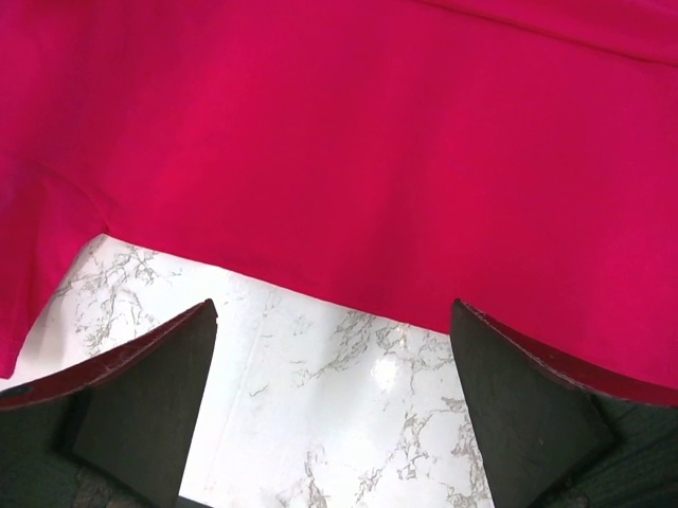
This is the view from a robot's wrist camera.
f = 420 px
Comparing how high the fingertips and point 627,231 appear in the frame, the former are lower.
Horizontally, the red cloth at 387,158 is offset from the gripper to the right.
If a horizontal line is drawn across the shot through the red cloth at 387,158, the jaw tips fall below it.
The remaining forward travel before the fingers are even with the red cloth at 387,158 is 148mm.
